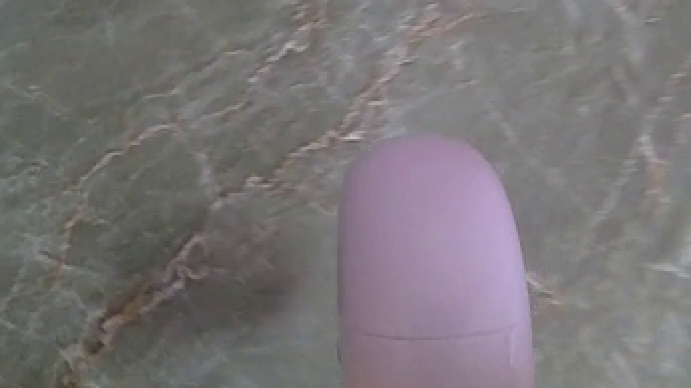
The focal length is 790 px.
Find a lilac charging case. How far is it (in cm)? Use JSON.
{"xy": [435, 317], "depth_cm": 7.5}
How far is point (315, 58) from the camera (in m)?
0.14
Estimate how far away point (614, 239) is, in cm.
18.6
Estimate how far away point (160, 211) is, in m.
0.12
